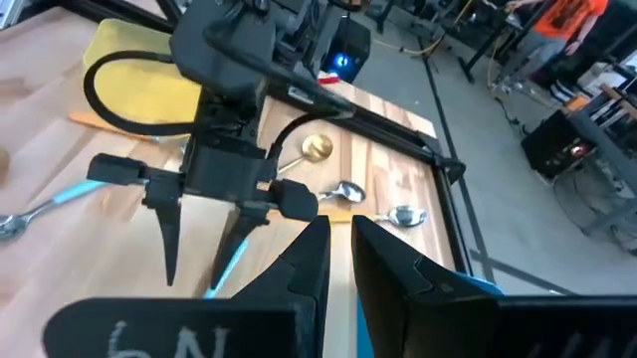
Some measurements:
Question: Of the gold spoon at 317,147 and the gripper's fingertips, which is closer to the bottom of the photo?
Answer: the gripper's fingertips

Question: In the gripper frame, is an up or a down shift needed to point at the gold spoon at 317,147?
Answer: down

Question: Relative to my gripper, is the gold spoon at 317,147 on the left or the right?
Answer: left

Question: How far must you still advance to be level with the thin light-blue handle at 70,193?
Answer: about 0.206 meters

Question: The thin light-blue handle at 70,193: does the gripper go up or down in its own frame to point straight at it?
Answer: down

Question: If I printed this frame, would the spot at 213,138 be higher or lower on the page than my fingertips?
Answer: higher

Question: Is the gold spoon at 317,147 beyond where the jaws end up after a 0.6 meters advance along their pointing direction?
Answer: no

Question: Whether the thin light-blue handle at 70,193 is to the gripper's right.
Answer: no

